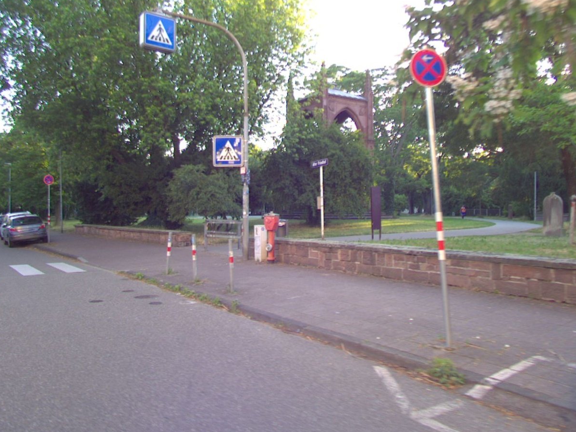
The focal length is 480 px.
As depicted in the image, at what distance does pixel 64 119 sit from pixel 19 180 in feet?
89.5

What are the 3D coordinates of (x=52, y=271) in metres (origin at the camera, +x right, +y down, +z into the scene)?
(-6.35, 1.45, 12.91)

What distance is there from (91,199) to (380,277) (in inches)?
1122

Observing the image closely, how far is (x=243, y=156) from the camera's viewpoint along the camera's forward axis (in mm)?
15198

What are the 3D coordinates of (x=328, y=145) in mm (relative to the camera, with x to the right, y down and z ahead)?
(2301, -3867, 27008)

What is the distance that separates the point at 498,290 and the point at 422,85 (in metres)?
3.64

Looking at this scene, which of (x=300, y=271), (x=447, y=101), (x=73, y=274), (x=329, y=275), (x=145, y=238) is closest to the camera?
(x=329, y=275)

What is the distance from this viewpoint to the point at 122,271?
12407 mm

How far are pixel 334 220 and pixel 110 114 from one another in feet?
52.7

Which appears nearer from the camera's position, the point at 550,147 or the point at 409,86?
the point at 409,86

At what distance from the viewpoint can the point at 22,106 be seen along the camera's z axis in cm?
2399

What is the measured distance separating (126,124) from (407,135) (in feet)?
137

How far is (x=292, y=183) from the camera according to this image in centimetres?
2675

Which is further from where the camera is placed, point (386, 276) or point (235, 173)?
point (235, 173)

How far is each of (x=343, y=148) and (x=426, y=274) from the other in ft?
66.3

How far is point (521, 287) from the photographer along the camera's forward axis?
7293 mm

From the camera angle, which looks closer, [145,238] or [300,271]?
[300,271]

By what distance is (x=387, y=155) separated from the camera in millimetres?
52548

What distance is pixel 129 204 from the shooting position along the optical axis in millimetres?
23599

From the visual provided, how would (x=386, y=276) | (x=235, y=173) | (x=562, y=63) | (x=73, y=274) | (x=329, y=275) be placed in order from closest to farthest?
(x=562, y=63), (x=386, y=276), (x=329, y=275), (x=73, y=274), (x=235, y=173)

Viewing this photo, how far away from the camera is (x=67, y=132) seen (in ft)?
78.3

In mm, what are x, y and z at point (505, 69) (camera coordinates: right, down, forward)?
(2063, -1348, 4535)

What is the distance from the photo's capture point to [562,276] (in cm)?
688
